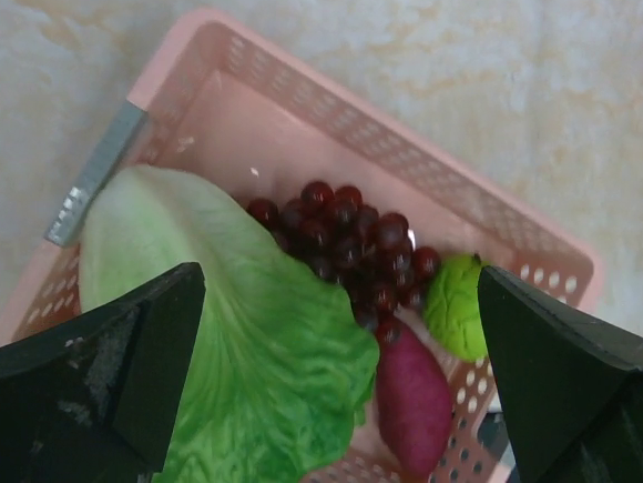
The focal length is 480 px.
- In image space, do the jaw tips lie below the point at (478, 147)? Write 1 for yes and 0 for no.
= 1
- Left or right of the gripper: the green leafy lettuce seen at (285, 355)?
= left
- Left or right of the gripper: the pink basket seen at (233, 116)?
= left
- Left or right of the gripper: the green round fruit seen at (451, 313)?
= right
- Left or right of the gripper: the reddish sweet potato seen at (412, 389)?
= right
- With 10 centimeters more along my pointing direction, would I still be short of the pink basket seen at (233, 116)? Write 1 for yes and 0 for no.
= 1
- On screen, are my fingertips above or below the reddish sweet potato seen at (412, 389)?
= above
